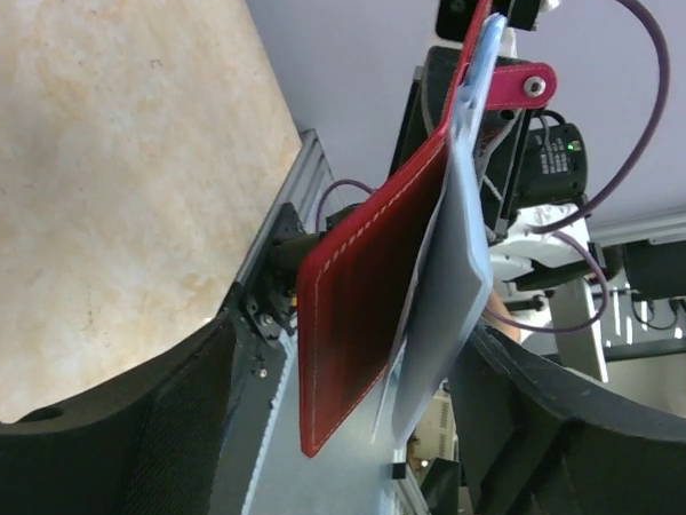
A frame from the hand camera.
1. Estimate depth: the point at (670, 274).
907 mm.
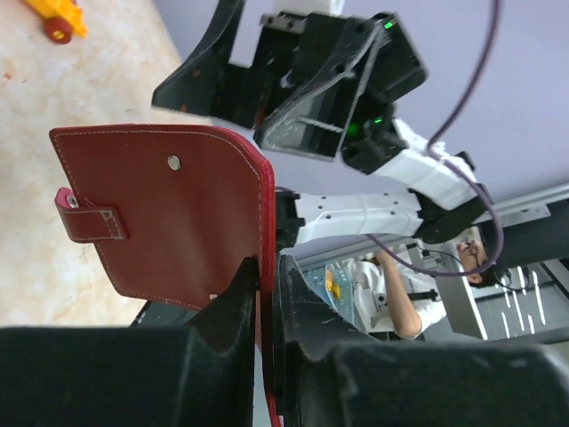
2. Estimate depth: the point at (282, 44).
320 mm.
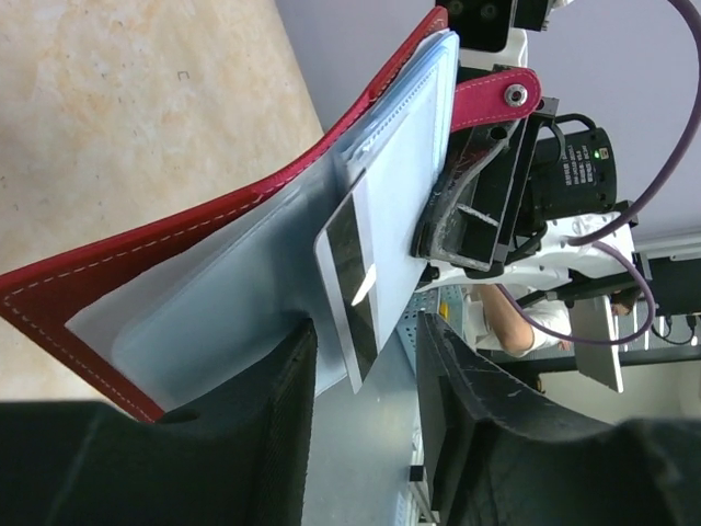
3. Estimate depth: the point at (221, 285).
114 mm.
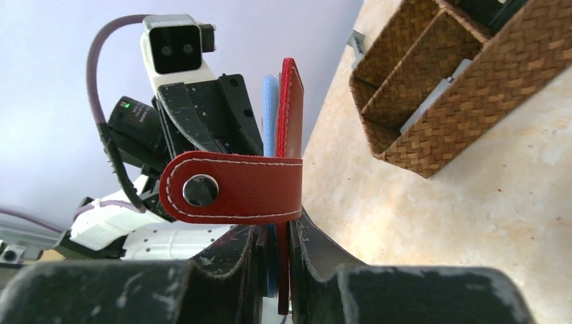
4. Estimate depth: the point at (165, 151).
312 mm.
